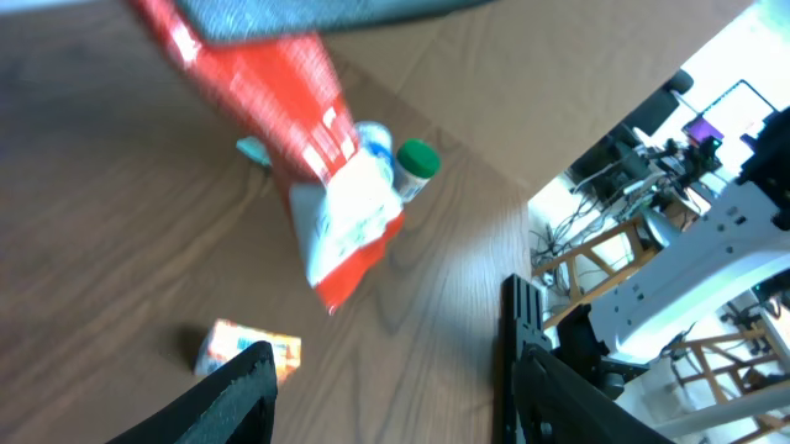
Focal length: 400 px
Follow the gripper's pointing line: does it get within 0.03 metres of the red packet?
nope
